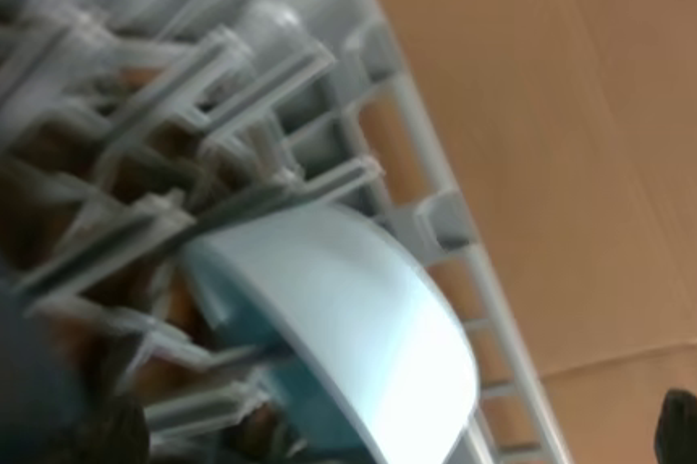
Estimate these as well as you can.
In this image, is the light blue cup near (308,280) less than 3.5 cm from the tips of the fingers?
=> No
